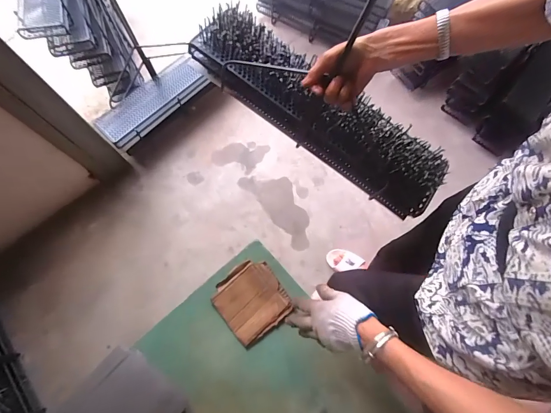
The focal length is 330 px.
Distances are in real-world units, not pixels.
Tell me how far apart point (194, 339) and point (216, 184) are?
0.846 m

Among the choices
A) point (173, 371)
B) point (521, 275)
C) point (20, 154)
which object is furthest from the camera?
point (20, 154)

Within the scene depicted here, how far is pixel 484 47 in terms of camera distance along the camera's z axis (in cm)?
43.3

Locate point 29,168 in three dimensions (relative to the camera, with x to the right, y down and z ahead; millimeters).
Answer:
(-754, -116, 1033)

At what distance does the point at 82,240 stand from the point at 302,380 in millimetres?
935

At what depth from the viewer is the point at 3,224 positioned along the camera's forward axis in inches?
40.12

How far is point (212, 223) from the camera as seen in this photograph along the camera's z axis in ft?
4.400

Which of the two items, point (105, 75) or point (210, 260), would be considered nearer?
point (210, 260)

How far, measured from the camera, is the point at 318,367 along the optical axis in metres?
0.665

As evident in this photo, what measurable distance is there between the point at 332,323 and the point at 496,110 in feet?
4.308

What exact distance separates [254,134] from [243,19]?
0.804 m

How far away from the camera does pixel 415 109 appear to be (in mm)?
1581

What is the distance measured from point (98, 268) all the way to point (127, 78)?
0.892 meters

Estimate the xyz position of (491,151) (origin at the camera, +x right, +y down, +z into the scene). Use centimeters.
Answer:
(100.1, -25.5, 147.2)

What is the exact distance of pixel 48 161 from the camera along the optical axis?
1.073 m

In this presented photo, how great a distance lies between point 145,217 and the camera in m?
1.273

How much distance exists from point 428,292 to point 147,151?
1.262 metres

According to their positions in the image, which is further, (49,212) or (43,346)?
(49,212)

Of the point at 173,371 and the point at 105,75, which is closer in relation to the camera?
the point at 173,371

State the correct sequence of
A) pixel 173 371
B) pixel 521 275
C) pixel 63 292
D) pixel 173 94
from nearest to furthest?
pixel 521 275
pixel 173 371
pixel 63 292
pixel 173 94

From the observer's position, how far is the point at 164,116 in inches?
57.01

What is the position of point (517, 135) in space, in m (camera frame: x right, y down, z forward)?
(1.015, -0.299, 1.325)

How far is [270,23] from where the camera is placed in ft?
5.935
